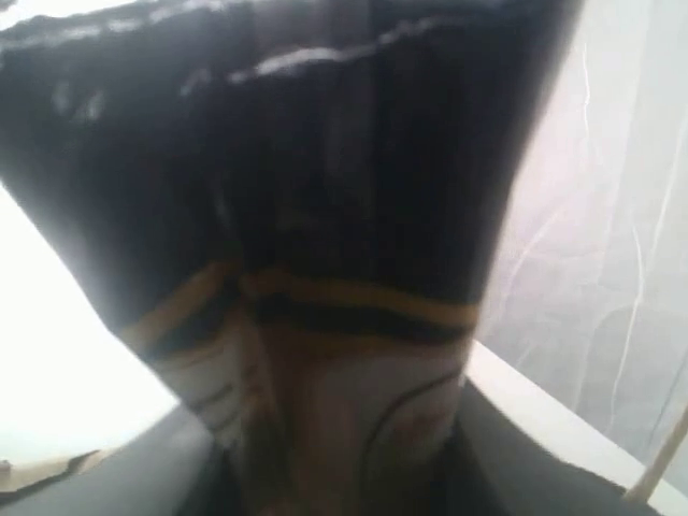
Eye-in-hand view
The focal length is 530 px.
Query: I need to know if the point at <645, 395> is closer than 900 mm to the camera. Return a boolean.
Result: True
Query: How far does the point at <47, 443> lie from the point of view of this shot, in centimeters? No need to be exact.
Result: I'd say 42 cm.
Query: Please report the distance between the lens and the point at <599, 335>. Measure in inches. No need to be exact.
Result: 23 in from the camera.
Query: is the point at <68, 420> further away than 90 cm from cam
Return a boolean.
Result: False
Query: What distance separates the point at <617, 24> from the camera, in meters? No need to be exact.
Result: Its depth is about 0.47 m.
